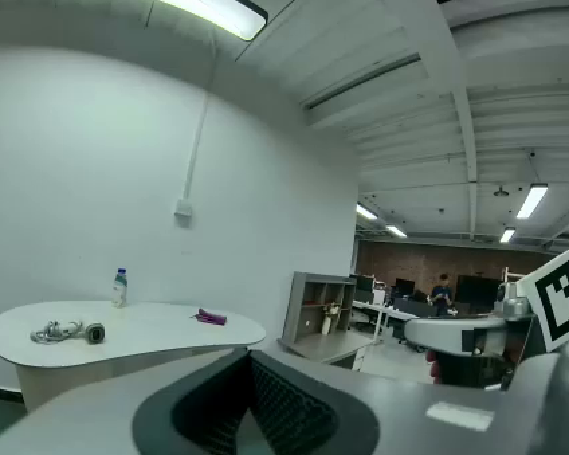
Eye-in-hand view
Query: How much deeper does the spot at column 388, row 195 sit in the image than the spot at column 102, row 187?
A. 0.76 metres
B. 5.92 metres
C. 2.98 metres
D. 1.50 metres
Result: C
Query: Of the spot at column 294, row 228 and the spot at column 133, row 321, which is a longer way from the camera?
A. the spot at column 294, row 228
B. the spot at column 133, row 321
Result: A
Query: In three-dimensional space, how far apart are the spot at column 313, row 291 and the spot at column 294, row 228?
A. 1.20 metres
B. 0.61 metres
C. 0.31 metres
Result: B
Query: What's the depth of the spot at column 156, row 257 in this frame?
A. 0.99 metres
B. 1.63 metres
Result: A
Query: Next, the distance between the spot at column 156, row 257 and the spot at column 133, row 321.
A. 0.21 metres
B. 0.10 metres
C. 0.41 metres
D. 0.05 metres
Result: C
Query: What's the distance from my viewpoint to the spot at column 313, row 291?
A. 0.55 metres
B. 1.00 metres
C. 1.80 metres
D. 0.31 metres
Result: C
